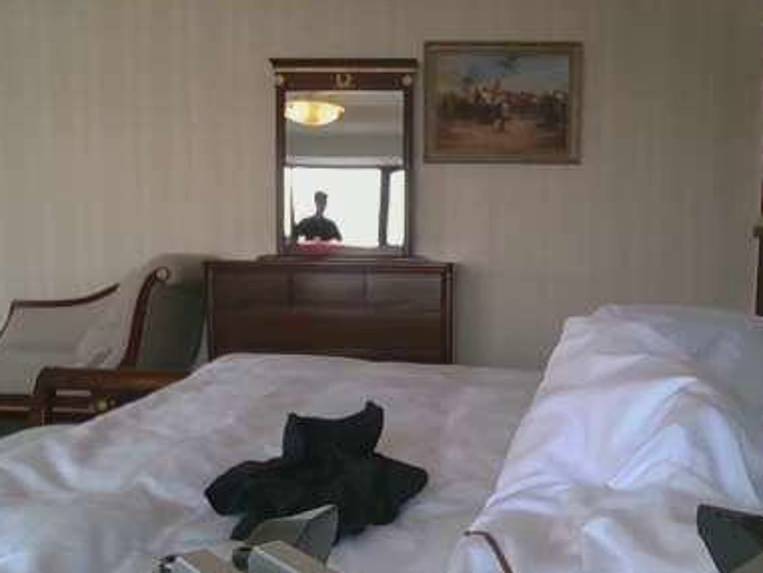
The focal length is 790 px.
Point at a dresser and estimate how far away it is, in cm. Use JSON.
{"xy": [377, 309], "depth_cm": 361.9}
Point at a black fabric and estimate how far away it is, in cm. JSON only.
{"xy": [327, 465], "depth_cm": 97.8}
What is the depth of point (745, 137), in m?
3.98
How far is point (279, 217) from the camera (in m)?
4.01
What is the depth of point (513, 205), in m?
4.04
